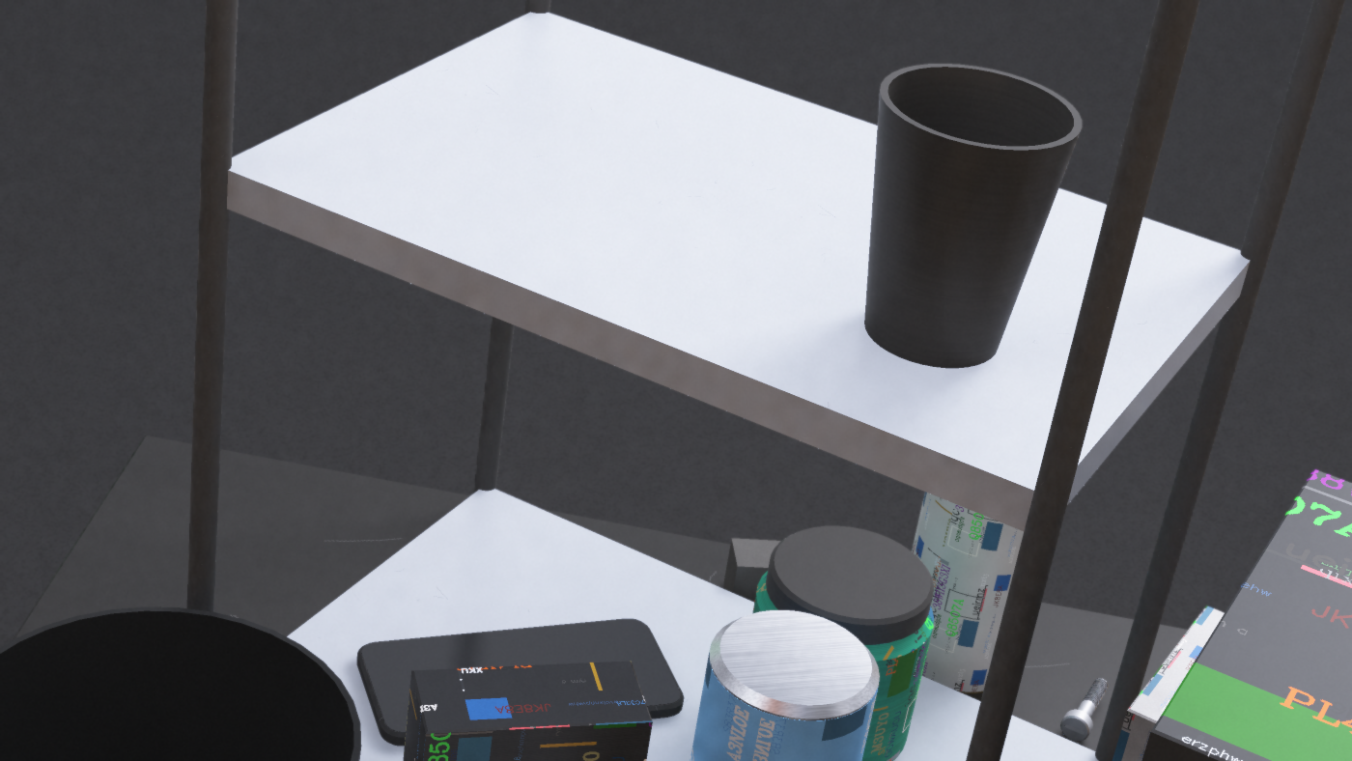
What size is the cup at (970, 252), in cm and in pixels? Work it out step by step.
Real size ≈ 11.4 cm
Edges: (963, 367), (983, 68)
Size in the image = √((983 - 963)² + (367 - 68)²) = 300 px
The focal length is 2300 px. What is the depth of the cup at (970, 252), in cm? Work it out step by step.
Distance = focal length · real size / size in the image = 2300 · 11.4 / 300 = 87.4 cm
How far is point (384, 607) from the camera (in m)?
1.161
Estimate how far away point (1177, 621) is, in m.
2.706
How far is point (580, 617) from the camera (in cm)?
117.6
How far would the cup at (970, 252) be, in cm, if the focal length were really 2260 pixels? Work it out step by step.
Distance = focal length · real size / size in the image = 2260 · 11.4 / 300 = 85.9 cm
